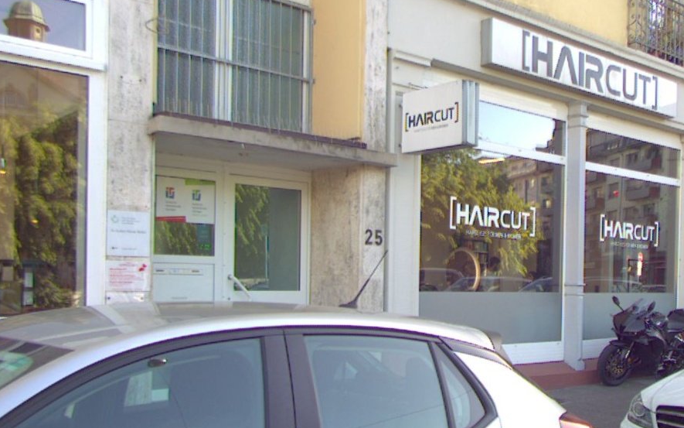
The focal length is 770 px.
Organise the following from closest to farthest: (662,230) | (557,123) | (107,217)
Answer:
(107,217)
(557,123)
(662,230)

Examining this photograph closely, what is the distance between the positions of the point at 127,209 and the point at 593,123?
6.68m

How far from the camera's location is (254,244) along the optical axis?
370 inches

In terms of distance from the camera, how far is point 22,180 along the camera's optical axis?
844cm

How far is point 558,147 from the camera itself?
10.2 metres

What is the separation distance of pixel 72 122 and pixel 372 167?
2.80 meters

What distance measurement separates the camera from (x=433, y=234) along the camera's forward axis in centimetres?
1535

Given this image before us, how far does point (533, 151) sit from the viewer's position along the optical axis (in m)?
9.68

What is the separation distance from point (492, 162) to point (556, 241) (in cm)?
595

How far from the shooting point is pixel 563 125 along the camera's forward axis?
10244 millimetres

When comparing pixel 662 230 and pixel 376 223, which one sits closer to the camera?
pixel 376 223

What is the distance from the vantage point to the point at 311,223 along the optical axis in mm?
8405

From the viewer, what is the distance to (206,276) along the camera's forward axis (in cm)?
765

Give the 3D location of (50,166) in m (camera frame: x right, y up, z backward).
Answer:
(-2.77, 0.42, -7.65)

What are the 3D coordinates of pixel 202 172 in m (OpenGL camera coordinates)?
(-1.35, 0.37, -7.71)

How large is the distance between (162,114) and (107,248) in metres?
1.11

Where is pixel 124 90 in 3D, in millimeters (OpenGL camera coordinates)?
(-1716, 926, -6366)

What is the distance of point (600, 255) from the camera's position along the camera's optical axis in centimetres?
1484

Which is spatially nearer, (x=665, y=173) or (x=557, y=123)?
(x=557, y=123)

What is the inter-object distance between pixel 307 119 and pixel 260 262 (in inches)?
72.7

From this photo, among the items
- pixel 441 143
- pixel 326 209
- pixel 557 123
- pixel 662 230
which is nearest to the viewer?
pixel 441 143

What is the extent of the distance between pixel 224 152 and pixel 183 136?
0.75m

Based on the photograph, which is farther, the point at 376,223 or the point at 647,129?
the point at 647,129
